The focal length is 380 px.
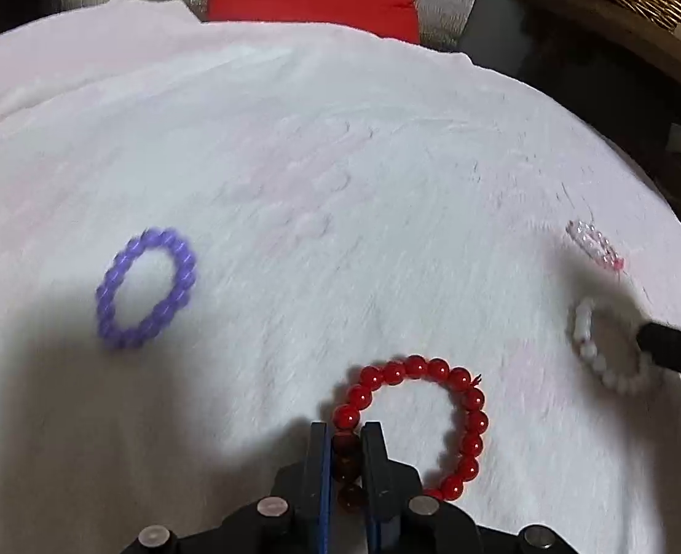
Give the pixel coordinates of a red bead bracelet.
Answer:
[454,400]

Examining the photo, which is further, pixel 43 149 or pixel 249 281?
pixel 43 149

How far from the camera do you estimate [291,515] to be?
6.5 cm

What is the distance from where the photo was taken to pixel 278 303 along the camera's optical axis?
155 mm

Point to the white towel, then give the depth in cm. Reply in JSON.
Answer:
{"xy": [278, 174], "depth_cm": 21.1}

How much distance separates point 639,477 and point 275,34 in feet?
1.88

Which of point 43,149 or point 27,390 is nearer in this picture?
point 27,390

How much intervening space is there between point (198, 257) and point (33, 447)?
11.0cm

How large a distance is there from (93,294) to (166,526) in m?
0.10

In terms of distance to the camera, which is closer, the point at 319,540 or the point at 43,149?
the point at 319,540

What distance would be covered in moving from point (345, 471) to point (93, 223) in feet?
0.57

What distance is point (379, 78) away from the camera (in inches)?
14.27

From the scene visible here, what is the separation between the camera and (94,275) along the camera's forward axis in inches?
5.93

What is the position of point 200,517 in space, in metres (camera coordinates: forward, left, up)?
(0.097, 0.046, -0.075)

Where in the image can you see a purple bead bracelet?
(145,289)

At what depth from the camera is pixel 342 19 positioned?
22.17 inches

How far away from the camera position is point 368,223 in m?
0.20

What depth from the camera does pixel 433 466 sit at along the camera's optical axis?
0.393 ft

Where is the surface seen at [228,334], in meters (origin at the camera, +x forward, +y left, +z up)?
(0.143, 0.044, -0.022)

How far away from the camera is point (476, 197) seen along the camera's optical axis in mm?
233
